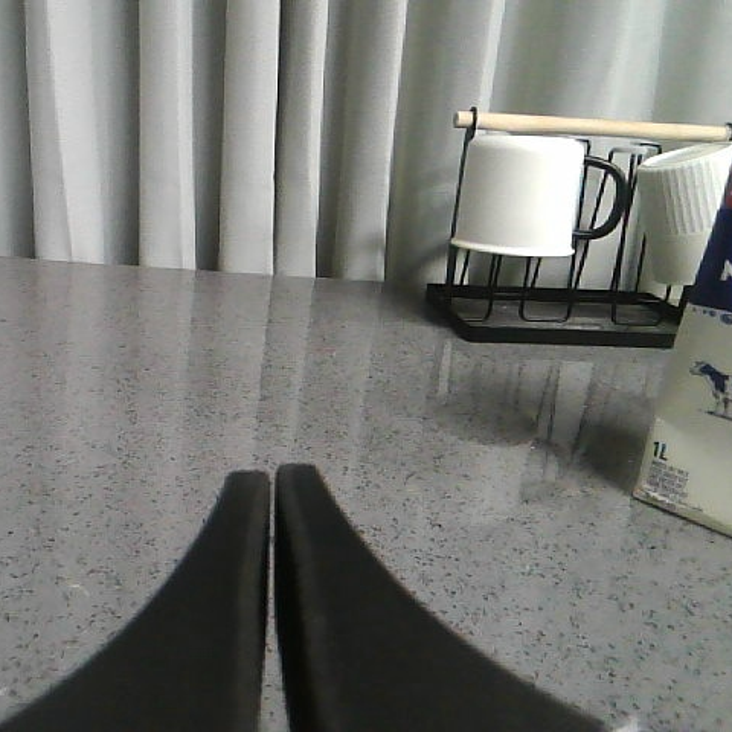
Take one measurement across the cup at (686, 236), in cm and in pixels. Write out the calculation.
Actual span ≈ 10.9 cm
Endpoints: (686, 148), (686, 284)
Span in pixels = 284 - 148 = 136 px
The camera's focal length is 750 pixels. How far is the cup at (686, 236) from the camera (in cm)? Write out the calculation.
Depth = focal length × actual span / span in pixels = 750 × 10.9 / 136 = 60.1 cm
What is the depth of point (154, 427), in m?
0.425
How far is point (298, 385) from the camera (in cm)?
50.2
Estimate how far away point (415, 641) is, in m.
0.070
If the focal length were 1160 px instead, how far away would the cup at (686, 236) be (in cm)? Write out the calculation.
Depth = focal length × actual span / span in pixels = 1160 × 10.9 / 136 = 93.0 cm
